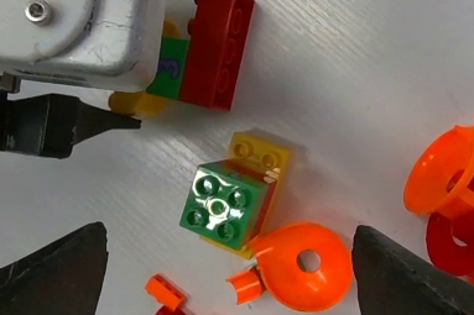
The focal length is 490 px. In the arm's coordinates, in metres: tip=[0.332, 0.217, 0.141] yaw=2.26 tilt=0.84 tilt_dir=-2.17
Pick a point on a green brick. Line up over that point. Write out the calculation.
Green brick: pixel (225, 199)
Going straight down, the gripper lands at: (305, 191)
Gap right in the picture ≈ -0.026 m
Gap up in the picture ≈ 0.001 m
Picture right, in the arm's axes = (cos(yaw), sin(yaw)) = (cos(2.26), sin(2.26)) = (-0.636, 0.772)
Picture up, in the arm's axes = (-sin(yaw), cos(yaw)) = (-0.772, -0.636)
Move = gap right * picture right + gap up * picture up = -0.026 * (-0.636, 0.772) + 0.001 * (-0.772, -0.636) = (0.016, -0.021) m
Target = tip + move = (0.332, 0.217) + (0.016, -0.021) = (0.348, 0.196) m
Length of the move = sqrt(0.016^2 + (-0.021)^2) = 0.026 m
Already lined up (within 0.02 m)? 0.026 >= 0.02, so no
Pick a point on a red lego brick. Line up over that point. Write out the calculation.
Red lego brick: pixel (225, 8)
Going straight down, the gripper lands at: (305, 191)
Gap right in the picture ≈ -0.035 m
Gap up in the picture ≈ 0.095 m
Picture right, in the arm's axes = (cos(yaw), sin(yaw)) = (cos(2.26), sin(2.26)) = (-0.636, 0.772)
Picture up, in the arm's axes = (-sin(yaw), cos(yaw)) = (-0.772, -0.636)
Move = gap right * picture right + gap up * picture up = -0.035 * (-0.636, 0.772) + 0.095 * (-0.772, -0.636) = (-0.051, -0.087) m
Target = tip + move = (0.332, 0.217) + (-0.051, -0.087) = (0.281, 0.130) m
Length of the move = sqrt((-0.051)^2 + (-0.087)^2) = 0.101 m
Already lined up (within 0.02 m)? 0.101 >= 0.02, so no
